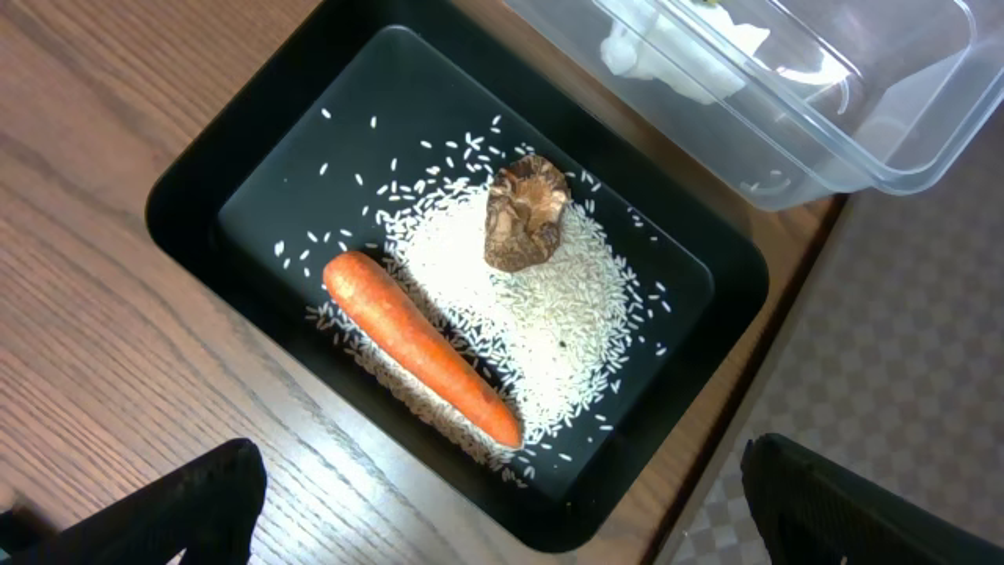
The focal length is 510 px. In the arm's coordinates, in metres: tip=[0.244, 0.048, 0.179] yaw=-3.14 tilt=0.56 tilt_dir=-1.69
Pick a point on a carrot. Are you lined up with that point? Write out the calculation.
Carrot: pixel (364, 289)
Spot straight below the gripper: (477, 381)
Gap right in the image ≈ -0.057 m
Gap up in the image ≈ 0.046 m
Image right, in the arm's axes = (cos(yaw), sin(yaw)) = (cos(-3.14), sin(-3.14)) = (-1.000, -0.002)
Image up, in the arm's axes = (-sin(yaw), cos(yaw)) = (0.002, -1.000)
Move = gap right × image right + gap up × image up = -0.057 × (-1.000, -0.002) + 0.046 × (0.002, -1.000) = (0.057, -0.046) m
Goal = tip + move = (0.244, 0.048) + (0.057, -0.046) = (0.301, 0.002) m
Length of the move = √(0.057² + (-0.046)²) = 0.073 m
Lined up (within 0.02 m)? 0.073 ≥ 0.02, so no
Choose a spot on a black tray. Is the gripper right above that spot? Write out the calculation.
Black tray: pixel (392, 60)
Spot straight below the gripper: (477, 381)
Gap right in the image ≈ -0.052 m
Gap up in the image ≈ 0.182 m
Image right, in the arm's axes = (cos(yaw), sin(yaw)) = (cos(-3.14), sin(-3.14)) = (-1.000, -0.002)
Image up, in the arm's axes = (-sin(yaw), cos(yaw)) = (0.002, -1.000)
Move = gap right × image right + gap up × image up = -0.052 × (-1.000, -0.002) + 0.182 × (0.002, -1.000) = (0.052, -0.182) m
Goal = tip + move = (0.244, 0.048) + (0.052, -0.182) = (0.296, -0.134) m
Length of the move = √(0.052² + (-0.182)²) = 0.189 m
Lined up (within 0.02 m)? 0.189 ≥ 0.02, so no
